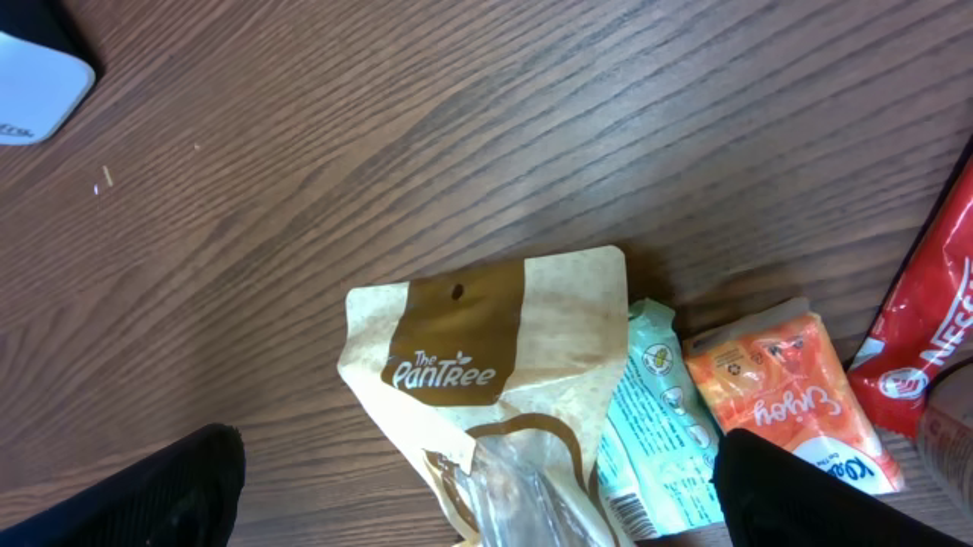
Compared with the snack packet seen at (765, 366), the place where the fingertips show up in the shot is lower.
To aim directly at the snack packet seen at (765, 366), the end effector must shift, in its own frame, down.
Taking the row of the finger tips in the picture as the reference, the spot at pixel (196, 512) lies below it.
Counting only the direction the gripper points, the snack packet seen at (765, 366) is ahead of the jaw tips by 8.4 centimetres.
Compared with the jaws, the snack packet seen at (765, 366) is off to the right.
